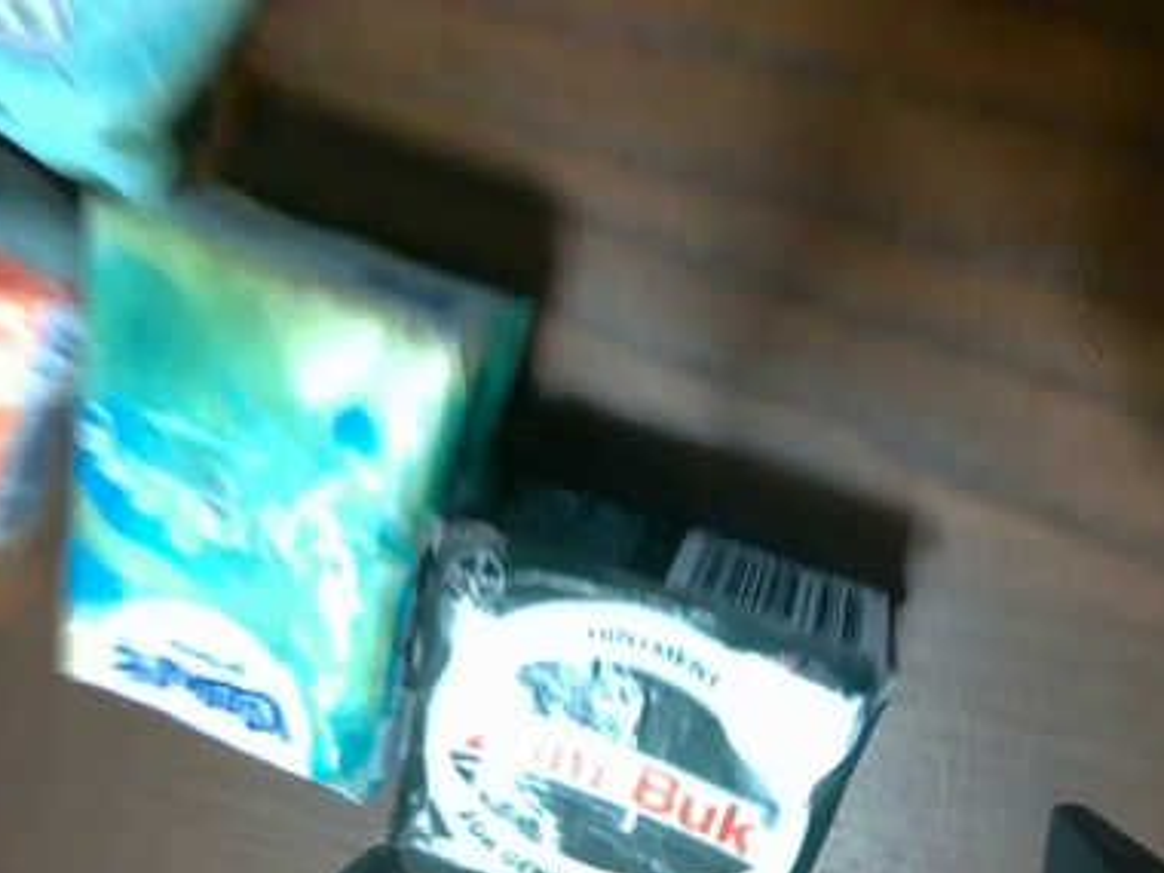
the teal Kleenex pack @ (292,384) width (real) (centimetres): 4.7
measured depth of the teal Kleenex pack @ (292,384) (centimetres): 11.7
